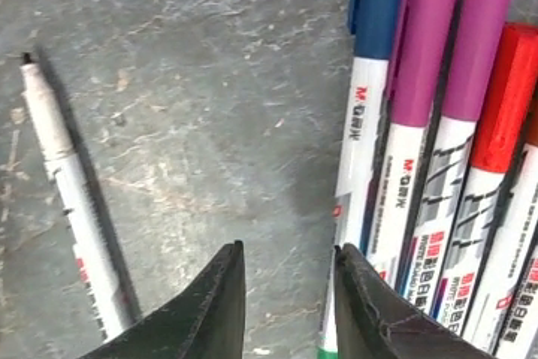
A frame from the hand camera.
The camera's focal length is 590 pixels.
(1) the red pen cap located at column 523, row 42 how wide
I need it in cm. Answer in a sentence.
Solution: Measured across, the red pen cap located at column 523, row 42 comes to 1.1 centimeters.
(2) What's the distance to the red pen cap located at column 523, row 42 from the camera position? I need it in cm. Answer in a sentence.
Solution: The estimated depth of the red pen cap located at column 523, row 42 from the camera is 15.4 centimeters.
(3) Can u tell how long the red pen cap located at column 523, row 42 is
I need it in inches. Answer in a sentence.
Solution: Along its longest axis, the red pen cap located at column 523, row 42 measures 1.6 inches.
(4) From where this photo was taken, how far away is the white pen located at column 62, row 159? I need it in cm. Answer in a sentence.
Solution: The white pen located at column 62, row 159 lies at roughly 18.1 centimeters from the camera.
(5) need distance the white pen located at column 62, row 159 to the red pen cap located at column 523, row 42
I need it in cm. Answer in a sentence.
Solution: The 3D distance between the white pen located at column 62, row 159 and the red pen cap located at column 523, row 42 comes to 13.9 centimeters.
